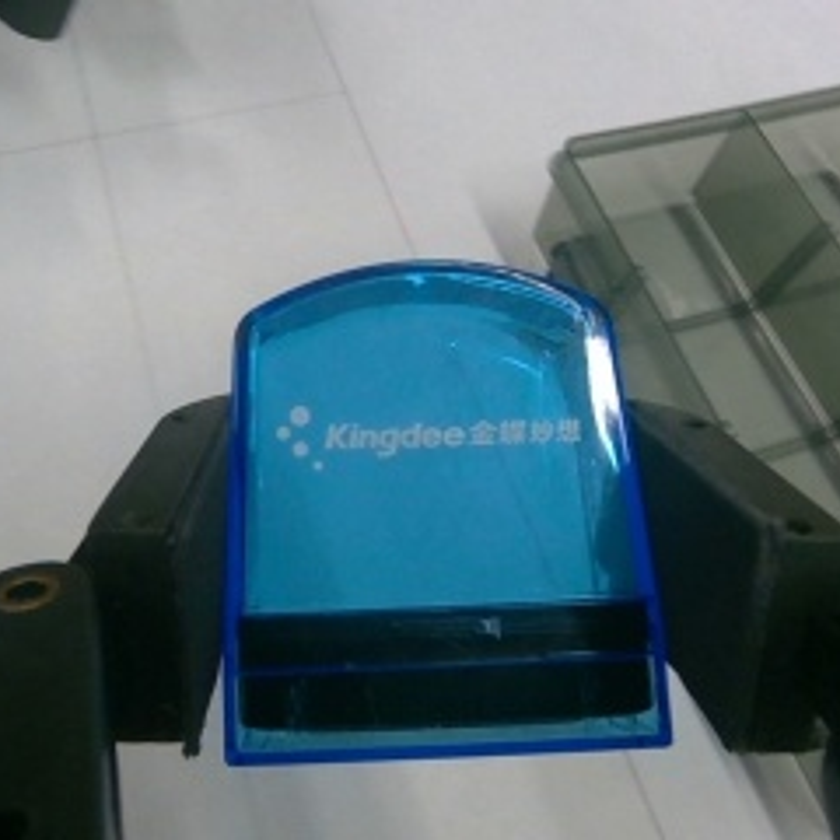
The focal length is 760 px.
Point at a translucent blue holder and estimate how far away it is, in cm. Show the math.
Pixel: (446, 603)
Edges: (230, 519), (639, 499)
Size in pixels = √((639 - 230)² + (519 - 499)²) = 409 px
Real size ≈ 4.3 cm
Distance = focal length · real size / size in pixels = 760 · 4.3 / 409 = 8.0 cm
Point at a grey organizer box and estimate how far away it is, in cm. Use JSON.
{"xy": [831, 243], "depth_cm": 21.4}
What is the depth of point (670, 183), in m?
0.258
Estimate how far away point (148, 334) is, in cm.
23.4
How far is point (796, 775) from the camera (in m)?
0.191
